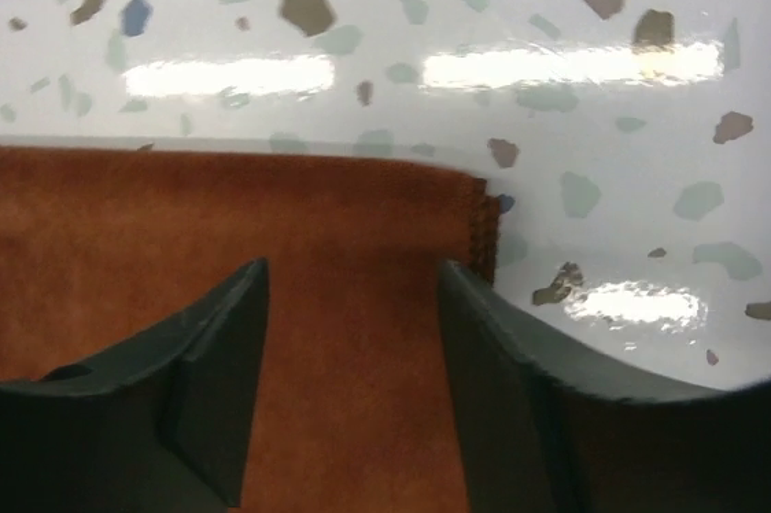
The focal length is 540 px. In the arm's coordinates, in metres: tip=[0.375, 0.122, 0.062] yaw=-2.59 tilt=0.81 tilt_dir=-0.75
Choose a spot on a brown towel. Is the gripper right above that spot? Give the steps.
Brown towel: at (45, 254)
Where the gripper would land: (379, 252)
Gap right in the image ≈ -0.146 m
Gap up in the image ≈ -0.009 m
Image right, in the arm's axes = (cos(yaw), sin(yaw)) = (cos(-2.59), sin(-2.59)) = (-0.852, -0.524)
Image up, in the arm's axes = (-sin(yaw), cos(yaw)) = (0.524, -0.852)
Move = gap right × image right + gap up × image up = -0.146 × (-0.852, -0.524) + (-0.009) × (0.524, -0.852) = (0.120, 0.084) m
Target = tip + move = (0.375, 0.122) + (0.120, 0.084) = (0.495, 0.206) m
Distance to move = √(0.120² + 0.084²) = 0.146 m
Lined up (within 0.02 m)? 0.146 ≥ 0.02, so no
